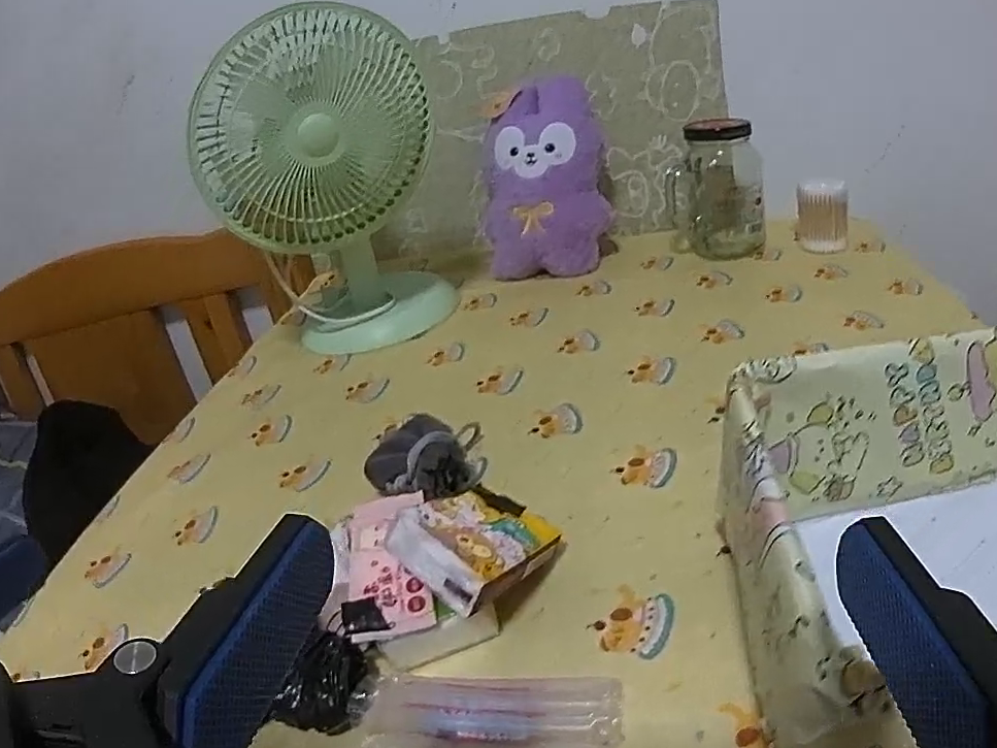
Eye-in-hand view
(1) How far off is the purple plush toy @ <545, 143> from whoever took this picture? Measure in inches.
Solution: Approximately 25.5 in
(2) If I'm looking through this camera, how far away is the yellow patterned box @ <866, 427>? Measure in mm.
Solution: Approximately 266 mm
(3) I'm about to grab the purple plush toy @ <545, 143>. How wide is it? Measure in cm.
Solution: Approximately 11.8 cm
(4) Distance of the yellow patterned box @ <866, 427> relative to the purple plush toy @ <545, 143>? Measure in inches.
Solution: Approximately 19.1 in
